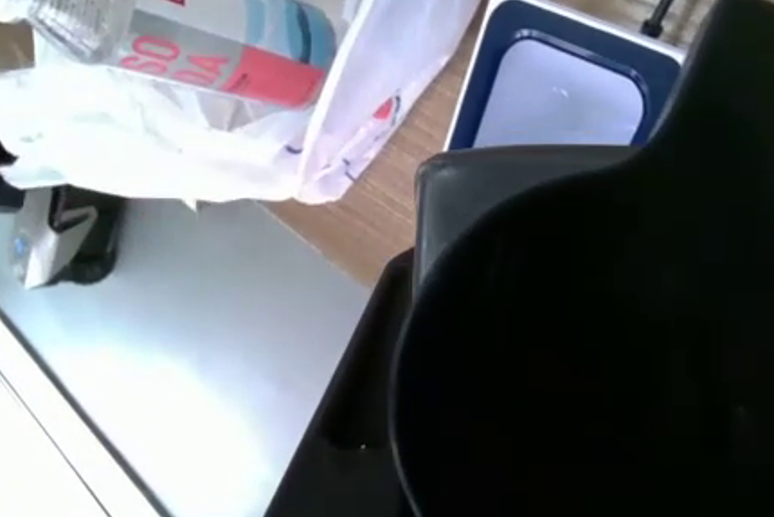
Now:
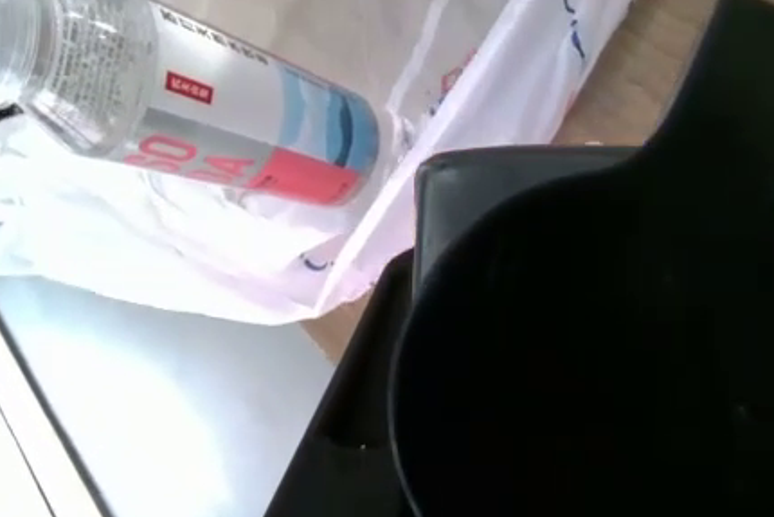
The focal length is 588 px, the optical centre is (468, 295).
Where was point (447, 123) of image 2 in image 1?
out of view
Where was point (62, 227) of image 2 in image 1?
[78, 144]
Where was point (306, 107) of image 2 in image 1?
[266, 8]
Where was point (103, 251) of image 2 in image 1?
[116, 159]
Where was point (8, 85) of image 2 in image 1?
[18, 2]
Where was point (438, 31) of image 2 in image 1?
out of view
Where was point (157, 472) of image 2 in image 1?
[197, 459]
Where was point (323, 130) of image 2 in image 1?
[283, 29]
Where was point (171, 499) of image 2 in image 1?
[214, 481]
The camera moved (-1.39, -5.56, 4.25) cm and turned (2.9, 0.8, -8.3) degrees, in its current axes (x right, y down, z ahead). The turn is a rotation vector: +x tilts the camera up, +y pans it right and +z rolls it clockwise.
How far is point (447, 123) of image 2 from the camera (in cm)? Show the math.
Same point in image 1: out of view, so can't triangulate
Depth by eye ~ 19.3 cm
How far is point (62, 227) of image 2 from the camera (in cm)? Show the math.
Same point in image 1: (78, 144)
Lens distortion: small
Corrected for the turn = (78, 144) rotated by (-2.9, -0.8, 8.3) degrees = (95, 119)
Shift in y = 119 - 227 = -108 px
Pixels from centre = 119 - 295 = -176 px
Depth = (focal length * move down - pixels from centre * move ahead) / shift = (588 * (-5.56) - (-176) * 4.25) / (-108) = (-3269.28 - (-748)) / (-108) = -2521.28 / (-108) = 23.3 cm
